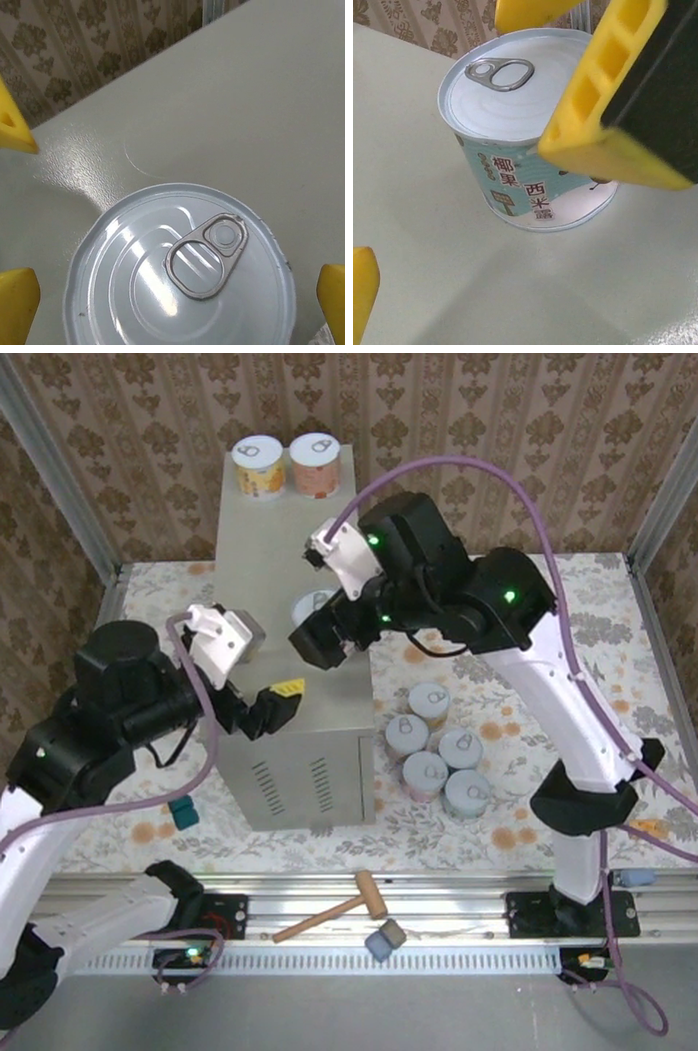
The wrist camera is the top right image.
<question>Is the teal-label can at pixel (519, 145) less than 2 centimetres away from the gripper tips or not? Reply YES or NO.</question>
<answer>NO.</answer>
